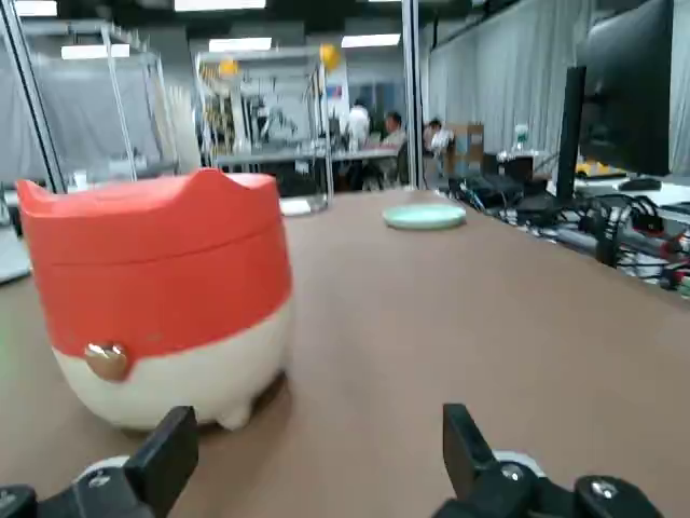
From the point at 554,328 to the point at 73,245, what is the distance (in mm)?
434

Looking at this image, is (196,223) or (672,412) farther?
(672,412)

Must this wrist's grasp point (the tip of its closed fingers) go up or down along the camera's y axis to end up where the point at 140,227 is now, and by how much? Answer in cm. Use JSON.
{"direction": "up", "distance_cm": 7.4}

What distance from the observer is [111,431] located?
327mm

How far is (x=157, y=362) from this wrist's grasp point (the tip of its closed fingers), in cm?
15.2

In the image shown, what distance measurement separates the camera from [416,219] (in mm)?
902

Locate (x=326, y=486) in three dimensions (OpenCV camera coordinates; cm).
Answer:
(-1.3, 14.3, 26.4)

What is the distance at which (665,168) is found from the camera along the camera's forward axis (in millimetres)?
782

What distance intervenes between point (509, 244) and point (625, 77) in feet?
1.558

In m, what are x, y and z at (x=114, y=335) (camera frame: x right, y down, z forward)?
(-0.142, 0.045, 0.254)

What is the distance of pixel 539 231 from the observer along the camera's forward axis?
0.817 metres

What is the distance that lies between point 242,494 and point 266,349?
0.308 feet

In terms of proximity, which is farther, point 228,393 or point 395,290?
point 395,290

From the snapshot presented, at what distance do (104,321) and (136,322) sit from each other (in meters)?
0.020

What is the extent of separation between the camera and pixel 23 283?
71.5 cm

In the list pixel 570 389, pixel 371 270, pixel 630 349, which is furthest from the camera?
pixel 371 270

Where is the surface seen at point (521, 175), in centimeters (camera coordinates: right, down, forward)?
(48.3, -23.6, 114.9)

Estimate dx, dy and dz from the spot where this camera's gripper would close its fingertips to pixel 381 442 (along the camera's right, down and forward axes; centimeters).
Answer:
(3.3, 7.5, 14.1)

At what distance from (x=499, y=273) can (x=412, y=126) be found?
87.5 cm

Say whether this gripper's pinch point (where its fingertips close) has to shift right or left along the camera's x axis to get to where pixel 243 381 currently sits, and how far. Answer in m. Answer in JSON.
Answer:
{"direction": "left", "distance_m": 0.064}

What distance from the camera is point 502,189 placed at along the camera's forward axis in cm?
100.9

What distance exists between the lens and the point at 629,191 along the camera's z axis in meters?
1.112

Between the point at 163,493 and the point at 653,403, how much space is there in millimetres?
353

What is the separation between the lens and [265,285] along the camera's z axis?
297 mm

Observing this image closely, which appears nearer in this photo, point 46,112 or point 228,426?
point 228,426

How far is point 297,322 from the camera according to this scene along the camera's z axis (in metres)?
0.496

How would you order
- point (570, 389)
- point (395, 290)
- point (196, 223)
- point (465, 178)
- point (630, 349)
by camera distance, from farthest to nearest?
point (465, 178) → point (395, 290) → point (630, 349) → point (570, 389) → point (196, 223)
